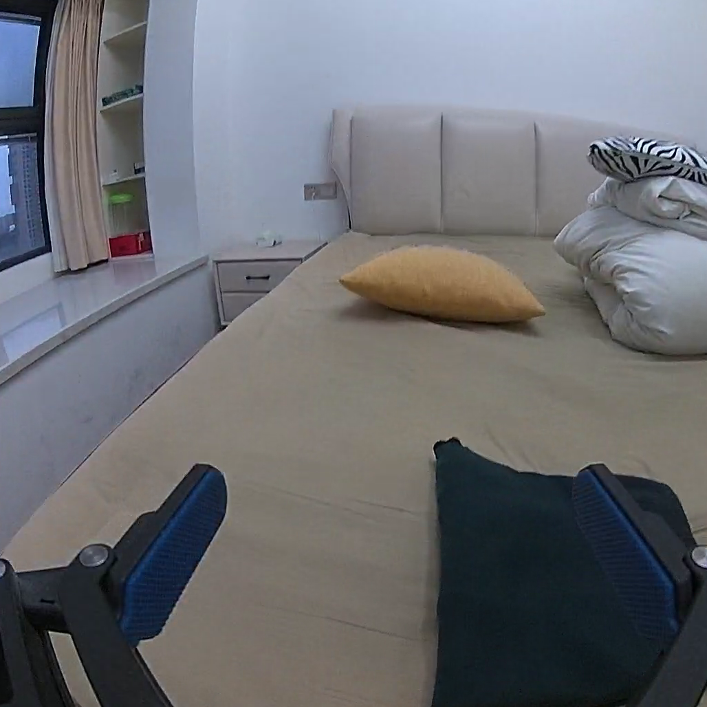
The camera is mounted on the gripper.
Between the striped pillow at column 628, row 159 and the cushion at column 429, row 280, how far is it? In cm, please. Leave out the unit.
49.0

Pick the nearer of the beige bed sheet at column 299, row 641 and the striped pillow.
beige bed sheet

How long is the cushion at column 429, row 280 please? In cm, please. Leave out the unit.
37.5

